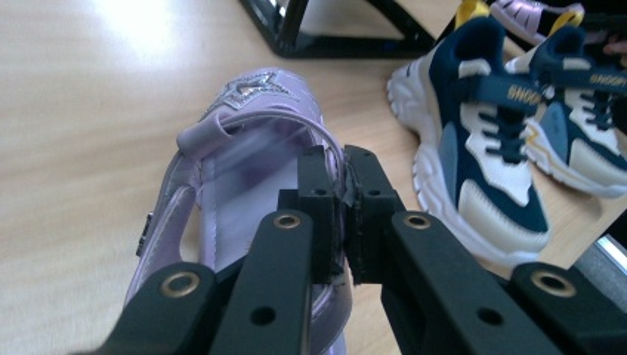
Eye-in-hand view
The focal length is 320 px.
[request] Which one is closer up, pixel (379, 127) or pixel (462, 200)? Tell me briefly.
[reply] Pixel (462, 200).
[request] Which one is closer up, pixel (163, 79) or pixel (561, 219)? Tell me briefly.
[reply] Pixel (163, 79).
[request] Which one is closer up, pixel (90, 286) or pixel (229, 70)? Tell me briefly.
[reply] Pixel (90, 286).
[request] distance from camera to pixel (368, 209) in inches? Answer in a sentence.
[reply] The depth is 3.3 inches.
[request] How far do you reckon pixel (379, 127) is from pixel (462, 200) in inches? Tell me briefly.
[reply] Approximately 4.2 inches.
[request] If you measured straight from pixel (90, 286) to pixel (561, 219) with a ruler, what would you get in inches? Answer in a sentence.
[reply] They're about 15.4 inches apart.
